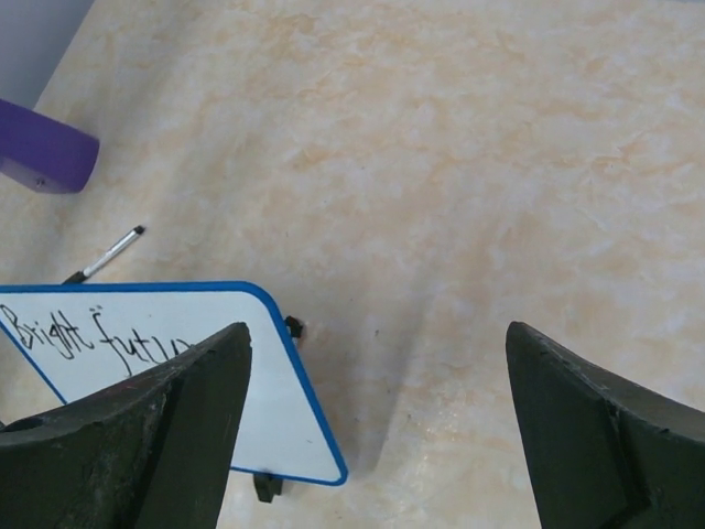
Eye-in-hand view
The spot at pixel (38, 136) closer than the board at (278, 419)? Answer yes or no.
No
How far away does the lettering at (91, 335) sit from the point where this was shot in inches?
15.9
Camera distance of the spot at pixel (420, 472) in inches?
16.0
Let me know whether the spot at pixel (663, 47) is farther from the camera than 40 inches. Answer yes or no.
No
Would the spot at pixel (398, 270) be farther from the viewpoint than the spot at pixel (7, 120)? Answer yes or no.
No
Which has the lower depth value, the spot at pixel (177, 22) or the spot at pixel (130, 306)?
spot at pixel (130, 306)
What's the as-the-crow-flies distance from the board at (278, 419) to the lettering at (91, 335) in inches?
6.7
